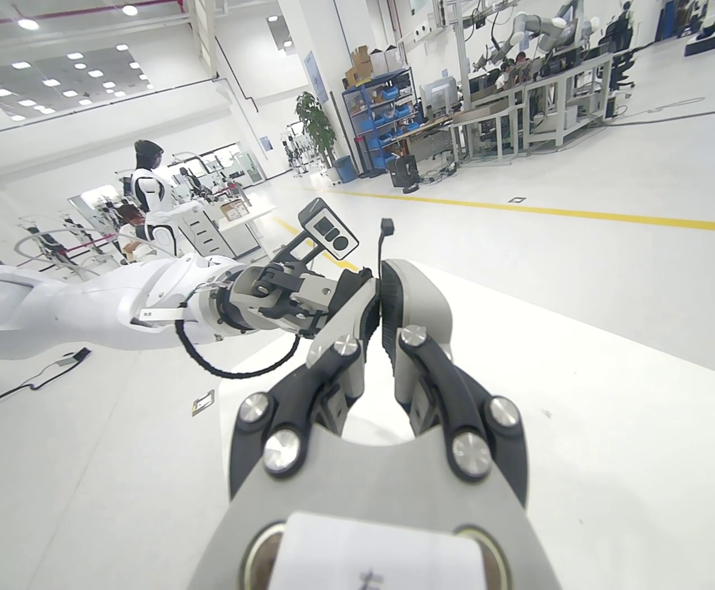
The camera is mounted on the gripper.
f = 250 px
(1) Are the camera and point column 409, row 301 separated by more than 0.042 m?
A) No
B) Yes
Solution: B) Yes
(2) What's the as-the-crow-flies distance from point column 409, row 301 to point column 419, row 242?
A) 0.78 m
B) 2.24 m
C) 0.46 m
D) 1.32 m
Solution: B) 2.24 m
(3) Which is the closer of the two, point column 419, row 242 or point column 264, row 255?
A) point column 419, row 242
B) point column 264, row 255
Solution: A) point column 419, row 242
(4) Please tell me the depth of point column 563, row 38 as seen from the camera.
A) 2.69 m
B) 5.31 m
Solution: A) 2.69 m
